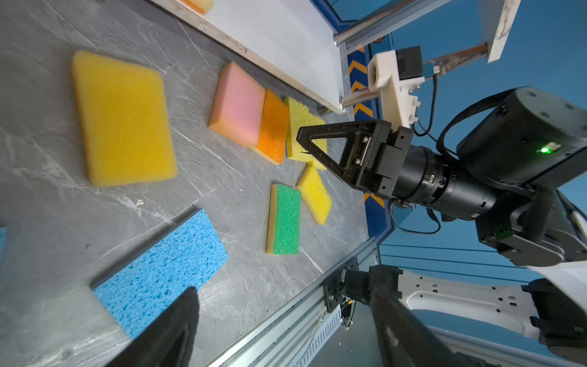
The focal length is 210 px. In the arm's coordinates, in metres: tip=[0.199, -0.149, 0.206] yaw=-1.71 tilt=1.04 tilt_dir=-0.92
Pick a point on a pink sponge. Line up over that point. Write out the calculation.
Pink sponge: pixel (236, 105)
Spot straight below the gripper: (143, 259)
Gap right in the picture ≈ 0.089 m
Gap up in the picture ≈ 0.191 m
Picture right, in the arm's axes = (cos(yaw), sin(yaw)) = (cos(-1.71), sin(-1.71)) = (-0.139, -0.990)
Picture up, in the arm's axes = (-sin(yaw), cos(yaw)) = (0.990, -0.139)
Move = gap right × picture right + gap up × picture up = 0.089 × (-0.139, -0.990) + 0.191 × (0.990, -0.139) = (0.177, -0.115) m
Goal = tip + move = (0.199, -0.149) + (0.177, -0.115) = (0.376, -0.264) m
Length of the move = √(0.177² + (-0.115)²) = 0.211 m
Lined up already (within 0.02 m)? 0.211 ≥ 0.02, so no
